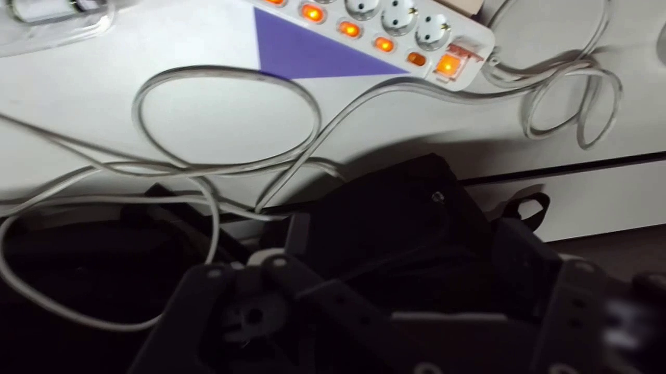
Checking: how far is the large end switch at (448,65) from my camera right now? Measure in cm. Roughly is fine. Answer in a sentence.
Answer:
Along the camera's viewing axis, the large end switch at (448,65) is 43 cm out.
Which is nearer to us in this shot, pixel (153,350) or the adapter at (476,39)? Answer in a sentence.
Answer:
Between pixel (153,350) and the adapter at (476,39), the one closer to the camera is pixel (153,350).
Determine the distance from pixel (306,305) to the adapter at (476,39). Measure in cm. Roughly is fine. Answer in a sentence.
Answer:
A straight line from pixel (306,305) to the adapter at (476,39) would be 41 cm long.
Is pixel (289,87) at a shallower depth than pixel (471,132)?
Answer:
yes
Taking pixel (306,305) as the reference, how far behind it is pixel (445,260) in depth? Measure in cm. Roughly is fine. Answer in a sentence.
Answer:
Taking pixel (306,305) as the reference, pixel (445,260) is farther away by 34 cm.
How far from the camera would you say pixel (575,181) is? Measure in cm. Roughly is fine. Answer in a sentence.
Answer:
The distance between the camera and pixel (575,181) comes out to 63 cm.
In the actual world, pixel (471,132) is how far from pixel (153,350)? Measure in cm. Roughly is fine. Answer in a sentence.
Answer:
The distance separating pixel (471,132) and pixel (153,350) is roughly 53 cm.
